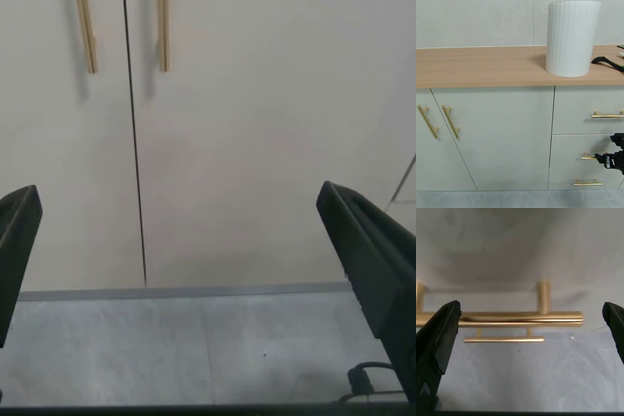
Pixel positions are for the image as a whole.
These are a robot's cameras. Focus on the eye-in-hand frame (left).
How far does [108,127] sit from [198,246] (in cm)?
26.3

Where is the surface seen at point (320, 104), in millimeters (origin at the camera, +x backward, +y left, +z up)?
(-486, -135, 126)

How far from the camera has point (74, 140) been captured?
1.515 ft

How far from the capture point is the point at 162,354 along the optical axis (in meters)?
0.696

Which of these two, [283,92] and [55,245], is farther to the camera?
[55,245]

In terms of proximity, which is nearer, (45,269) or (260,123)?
(260,123)

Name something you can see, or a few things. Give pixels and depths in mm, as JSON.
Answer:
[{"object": "double cabinet doors", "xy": [132, 139], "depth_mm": 475}]

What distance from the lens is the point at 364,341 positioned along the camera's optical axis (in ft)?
2.501

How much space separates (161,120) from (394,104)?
0.289m

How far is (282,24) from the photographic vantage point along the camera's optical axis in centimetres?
41.1

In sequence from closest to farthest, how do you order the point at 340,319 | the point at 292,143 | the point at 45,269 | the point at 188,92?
the point at 188,92
the point at 292,143
the point at 45,269
the point at 340,319

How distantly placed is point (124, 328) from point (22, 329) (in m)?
0.198

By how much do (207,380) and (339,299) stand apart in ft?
1.095

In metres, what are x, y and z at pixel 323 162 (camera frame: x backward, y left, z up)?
(-0.550, -0.155, 0.063)

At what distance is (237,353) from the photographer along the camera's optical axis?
716mm

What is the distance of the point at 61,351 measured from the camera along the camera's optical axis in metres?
0.673

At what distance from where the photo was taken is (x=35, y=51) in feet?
1.250

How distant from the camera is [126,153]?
488 millimetres
